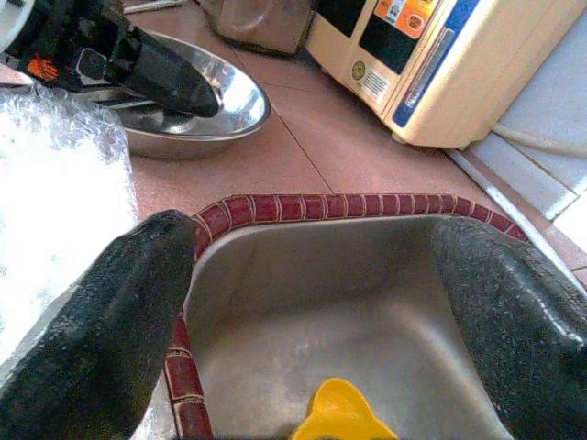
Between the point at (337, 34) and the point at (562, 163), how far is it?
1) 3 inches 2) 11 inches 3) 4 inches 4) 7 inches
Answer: 2
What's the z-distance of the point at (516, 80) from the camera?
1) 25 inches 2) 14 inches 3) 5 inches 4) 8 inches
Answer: 2
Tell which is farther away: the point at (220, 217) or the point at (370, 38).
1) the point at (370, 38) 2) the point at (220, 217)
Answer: 1
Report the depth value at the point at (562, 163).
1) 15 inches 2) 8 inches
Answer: 1
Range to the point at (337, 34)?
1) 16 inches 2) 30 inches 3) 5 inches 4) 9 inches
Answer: 1
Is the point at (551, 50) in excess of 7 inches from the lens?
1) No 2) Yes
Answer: 2
